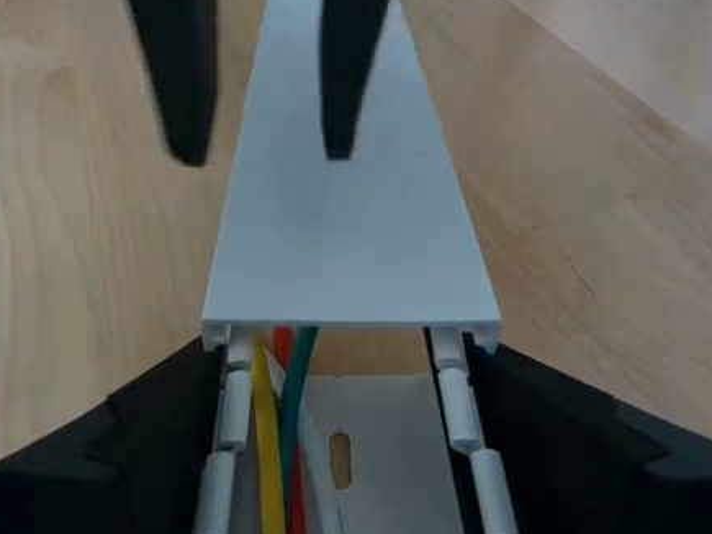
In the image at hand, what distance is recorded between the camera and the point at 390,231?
0.11 metres

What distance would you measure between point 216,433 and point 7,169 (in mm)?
168

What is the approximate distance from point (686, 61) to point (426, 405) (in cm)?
19.9

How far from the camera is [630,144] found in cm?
20.1

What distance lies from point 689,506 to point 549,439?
23 millimetres

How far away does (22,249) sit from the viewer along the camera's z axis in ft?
0.54

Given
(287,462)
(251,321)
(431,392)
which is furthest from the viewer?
(431,392)

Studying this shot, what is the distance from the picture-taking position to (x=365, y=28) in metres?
0.08

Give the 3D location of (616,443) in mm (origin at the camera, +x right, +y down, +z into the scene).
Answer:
(31, 21, 66)

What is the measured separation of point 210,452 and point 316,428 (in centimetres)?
4.3

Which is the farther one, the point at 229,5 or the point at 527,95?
the point at 229,5

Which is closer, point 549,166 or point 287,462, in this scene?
point 287,462

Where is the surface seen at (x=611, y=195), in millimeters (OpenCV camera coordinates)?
(83, -24, 184)

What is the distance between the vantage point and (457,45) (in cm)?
24.7

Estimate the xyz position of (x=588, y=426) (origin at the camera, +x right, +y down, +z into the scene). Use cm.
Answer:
(2.9, 2.0, 7.1)

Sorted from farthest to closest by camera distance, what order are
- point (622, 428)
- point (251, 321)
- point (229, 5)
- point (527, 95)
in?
point (229, 5), point (527, 95), point (251, 321), point (622, 428)

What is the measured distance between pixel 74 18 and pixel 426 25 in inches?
7.28

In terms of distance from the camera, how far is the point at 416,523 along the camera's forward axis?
0.12m

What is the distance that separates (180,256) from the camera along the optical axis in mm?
165

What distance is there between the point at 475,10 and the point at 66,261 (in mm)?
223

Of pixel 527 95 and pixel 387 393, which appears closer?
pixel 387 393

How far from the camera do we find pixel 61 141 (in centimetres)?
20.2

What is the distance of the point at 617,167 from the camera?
0.19m
